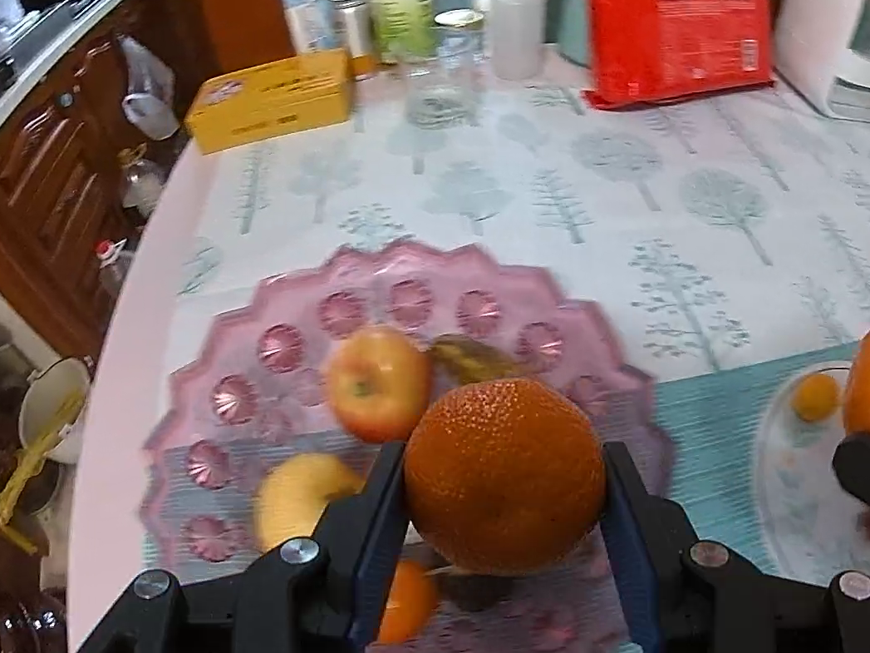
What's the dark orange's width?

4.1 centimetres.

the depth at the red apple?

25.7 centimetres.

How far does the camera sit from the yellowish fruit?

21.8 centimetres.

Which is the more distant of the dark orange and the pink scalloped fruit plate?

The pink scalloped fruit plate.

